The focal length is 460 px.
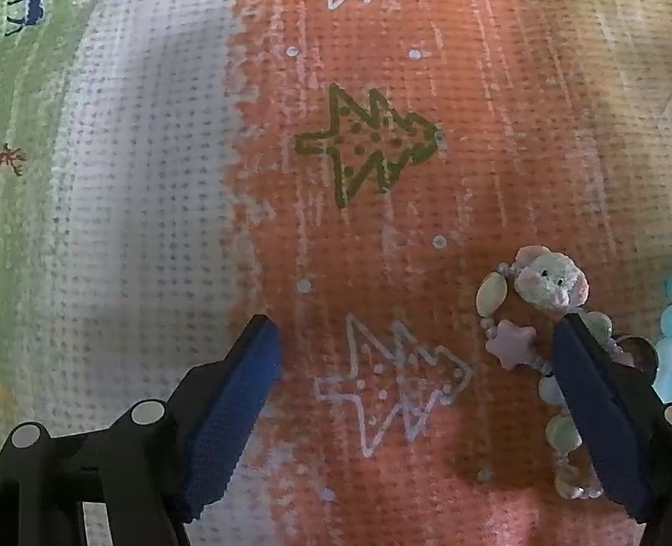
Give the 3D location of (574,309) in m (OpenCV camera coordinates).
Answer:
(0.064, 0.012, 0.114)

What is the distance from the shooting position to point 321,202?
0.417 ft

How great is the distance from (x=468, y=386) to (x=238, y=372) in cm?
6.1

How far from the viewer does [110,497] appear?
0.06 metres

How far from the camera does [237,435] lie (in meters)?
0.09

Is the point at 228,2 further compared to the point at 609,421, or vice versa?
the point at 228,2

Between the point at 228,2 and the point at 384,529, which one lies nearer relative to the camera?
the point at 384,529

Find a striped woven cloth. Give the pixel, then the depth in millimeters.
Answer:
(121, 177), 131 millimeters

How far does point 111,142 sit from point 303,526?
0.13 m

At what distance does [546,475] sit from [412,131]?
10.9 cm

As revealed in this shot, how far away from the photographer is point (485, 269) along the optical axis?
12.3 cm

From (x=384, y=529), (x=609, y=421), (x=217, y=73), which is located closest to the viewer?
(x=609, y=421)

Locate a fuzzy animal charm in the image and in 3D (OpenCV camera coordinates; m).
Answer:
(552,278), at (0.058, 0.003, 0.114)

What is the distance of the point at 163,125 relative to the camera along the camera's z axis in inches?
5.24

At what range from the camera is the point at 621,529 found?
0.11 metres

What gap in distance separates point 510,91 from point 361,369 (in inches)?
3.74

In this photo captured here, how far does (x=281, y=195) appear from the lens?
12.8 centimetres

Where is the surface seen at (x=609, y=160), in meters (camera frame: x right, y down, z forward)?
(0.085, -0.034, 0.122)

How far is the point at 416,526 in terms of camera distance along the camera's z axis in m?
0.11
